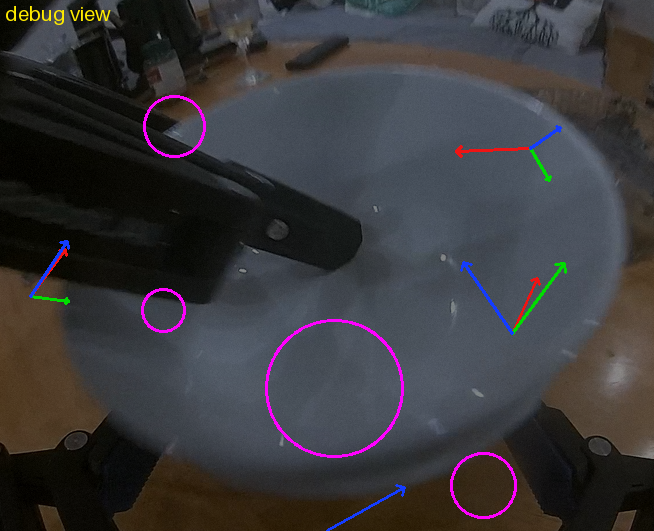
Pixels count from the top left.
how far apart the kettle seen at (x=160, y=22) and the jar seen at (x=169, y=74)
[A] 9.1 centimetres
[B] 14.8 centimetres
[B] 14.8 centimetres
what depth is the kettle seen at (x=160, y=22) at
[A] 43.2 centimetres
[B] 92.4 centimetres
[A] 43.2 centimetres
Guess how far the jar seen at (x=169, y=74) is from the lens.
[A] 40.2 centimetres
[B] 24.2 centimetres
[A] 40.2 centimetres
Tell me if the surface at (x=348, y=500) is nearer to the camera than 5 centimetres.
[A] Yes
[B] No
[B] No
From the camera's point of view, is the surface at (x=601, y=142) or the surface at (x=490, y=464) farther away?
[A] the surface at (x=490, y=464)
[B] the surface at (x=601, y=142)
[B] the surface at (x=601, y=142)
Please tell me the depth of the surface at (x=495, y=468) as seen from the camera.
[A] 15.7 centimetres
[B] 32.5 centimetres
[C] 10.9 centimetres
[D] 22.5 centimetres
[C] 10.9 centimetres
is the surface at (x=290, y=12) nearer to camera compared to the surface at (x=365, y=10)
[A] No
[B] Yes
[A] No
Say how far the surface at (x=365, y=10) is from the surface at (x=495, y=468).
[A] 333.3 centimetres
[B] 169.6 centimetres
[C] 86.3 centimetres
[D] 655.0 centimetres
[B] 169.6 centimetres
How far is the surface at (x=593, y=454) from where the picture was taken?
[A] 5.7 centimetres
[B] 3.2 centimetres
[A] 5.7 centimetres
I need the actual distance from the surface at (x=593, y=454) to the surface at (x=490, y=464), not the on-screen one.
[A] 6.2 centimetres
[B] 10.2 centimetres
[A] 6.2 centimetres
